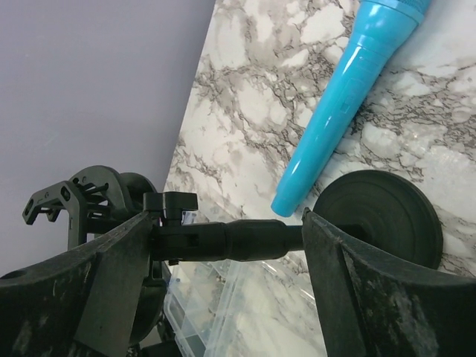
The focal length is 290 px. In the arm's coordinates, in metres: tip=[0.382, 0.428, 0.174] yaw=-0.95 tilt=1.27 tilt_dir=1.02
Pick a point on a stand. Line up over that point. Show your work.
Stand: at (245, 239)
Going straight down, the gripper lands at: (369, 224)
Error right in the picture: about -0.005 m
Error up in the picture: about -0.010 m
Picture right, in the arm's axes = (cos(yaw), sin(yaw)) = (cos(-0.95), sin(-0.95)) = (0.582, -0.813)
Picture up, in the arm's axes = (-sin(yaw), cos(yaw)) = (0.813, 0.582)
Move = error right * picture right + error up * picture up = -0.005 * (0.582, -0.813) + (-0.010) * (0.813, 0.582) = (-0.011, -0.002) m
New position = tip + move = (0.382, 0.428) + (-0.011, -0.002) = (0.371, 0.426) m
Length of the move = sqrt((-0.011)^2 + (-0.002)^2) = 0.011 m
Lined up before the move (within 0.02 m)? 0.011 < 0.02, so yes
